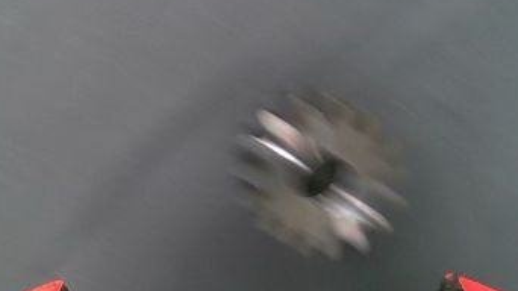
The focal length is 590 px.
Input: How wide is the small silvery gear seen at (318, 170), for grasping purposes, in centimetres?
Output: 5.2 cm
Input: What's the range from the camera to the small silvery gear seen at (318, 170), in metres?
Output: 0.179 m
